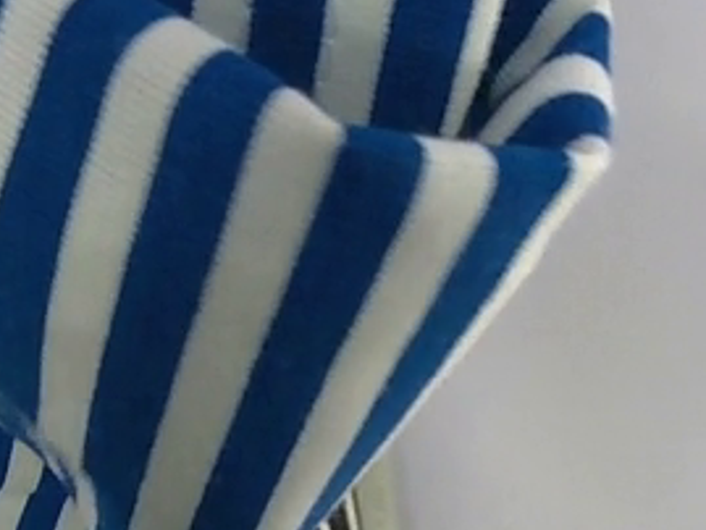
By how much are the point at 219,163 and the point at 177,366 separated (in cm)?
2.0

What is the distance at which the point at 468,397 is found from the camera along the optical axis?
31.3 centimetres

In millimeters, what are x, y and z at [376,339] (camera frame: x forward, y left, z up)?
(91, -2, -7)

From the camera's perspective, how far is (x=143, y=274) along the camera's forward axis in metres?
0.094

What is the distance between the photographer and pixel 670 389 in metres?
0.266

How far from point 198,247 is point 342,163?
0.050 ft

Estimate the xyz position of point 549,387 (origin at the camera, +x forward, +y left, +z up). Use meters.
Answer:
(0.291, -0.054, -0.034)

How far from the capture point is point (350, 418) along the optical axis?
0.095 m

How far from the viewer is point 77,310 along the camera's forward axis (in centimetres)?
9.8

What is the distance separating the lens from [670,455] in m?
0.270

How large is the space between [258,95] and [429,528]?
26.0 cm

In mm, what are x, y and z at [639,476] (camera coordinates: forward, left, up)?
(278, -76, -56)

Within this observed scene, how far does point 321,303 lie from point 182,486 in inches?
0.97

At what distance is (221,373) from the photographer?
3.72 inches

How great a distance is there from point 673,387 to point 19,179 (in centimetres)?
20.5

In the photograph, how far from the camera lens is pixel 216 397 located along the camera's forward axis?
0.313 ft

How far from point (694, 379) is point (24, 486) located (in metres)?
0.168

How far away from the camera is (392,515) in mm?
318
